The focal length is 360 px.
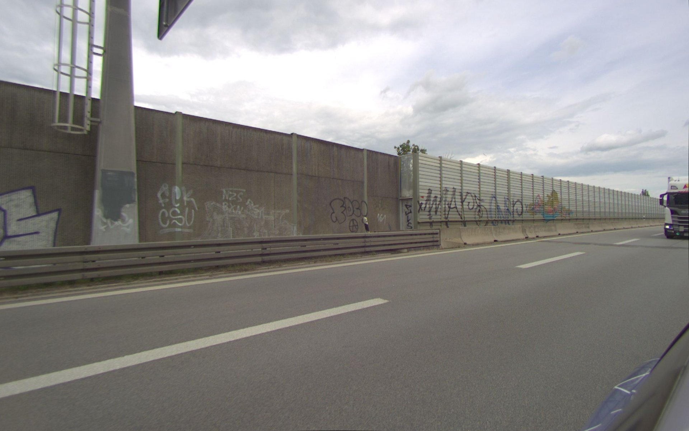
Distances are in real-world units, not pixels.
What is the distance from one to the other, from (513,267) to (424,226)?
6928mm

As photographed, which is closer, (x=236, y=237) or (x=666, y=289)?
(x=666, y=289)

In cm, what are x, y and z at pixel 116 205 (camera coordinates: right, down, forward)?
(-531, -14, 849)

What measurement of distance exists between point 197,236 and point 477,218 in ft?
49.7

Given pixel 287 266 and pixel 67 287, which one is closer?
pixel 67 287

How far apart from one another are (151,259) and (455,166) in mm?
15288

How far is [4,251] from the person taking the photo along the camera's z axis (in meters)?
7.70

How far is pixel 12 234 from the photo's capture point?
7781 millimetres

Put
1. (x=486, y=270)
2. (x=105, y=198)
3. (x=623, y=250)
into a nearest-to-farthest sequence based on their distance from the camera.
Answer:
(x=105, y=198) → (x=486, y=270) → (x=623, y=250)

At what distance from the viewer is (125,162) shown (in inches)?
340

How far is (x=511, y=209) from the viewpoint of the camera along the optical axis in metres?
23.0

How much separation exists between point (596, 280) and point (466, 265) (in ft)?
9.91

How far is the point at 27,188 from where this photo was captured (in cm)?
799

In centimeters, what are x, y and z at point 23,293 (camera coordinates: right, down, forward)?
(-578, 145, 651)

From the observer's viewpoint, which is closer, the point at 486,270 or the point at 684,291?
the point at 684,291

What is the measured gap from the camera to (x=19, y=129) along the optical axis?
7.92m

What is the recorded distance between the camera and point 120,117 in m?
8.59

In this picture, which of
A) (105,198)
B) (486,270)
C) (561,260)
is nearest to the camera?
(105,198)

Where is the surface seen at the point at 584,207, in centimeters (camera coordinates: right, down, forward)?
(2303, -34, 3350)

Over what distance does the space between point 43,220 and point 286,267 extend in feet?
18.8

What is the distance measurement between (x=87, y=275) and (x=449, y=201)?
50.8 ft

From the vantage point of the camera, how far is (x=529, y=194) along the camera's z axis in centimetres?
2504

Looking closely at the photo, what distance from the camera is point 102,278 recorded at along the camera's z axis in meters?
7.29
